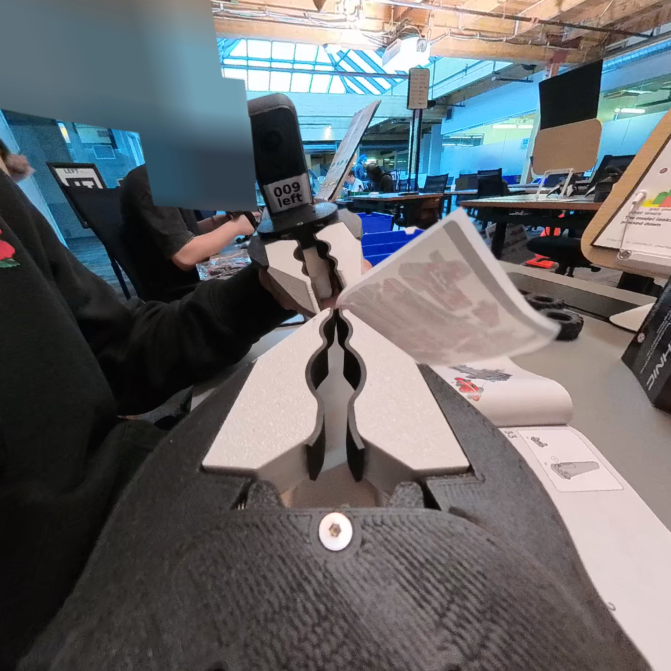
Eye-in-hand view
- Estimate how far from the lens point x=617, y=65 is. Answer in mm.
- It's roughly 4968 millimeters from the lens.
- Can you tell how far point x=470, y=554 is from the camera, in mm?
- Around 47 millimeters.
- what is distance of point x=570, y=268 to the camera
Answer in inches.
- The camera is 80 inches from point x=570, y=268.
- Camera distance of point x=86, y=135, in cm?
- The camera is 432 centimeters from point x=86, y=135.
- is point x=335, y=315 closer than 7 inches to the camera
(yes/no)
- yes
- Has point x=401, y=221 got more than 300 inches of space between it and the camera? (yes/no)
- no
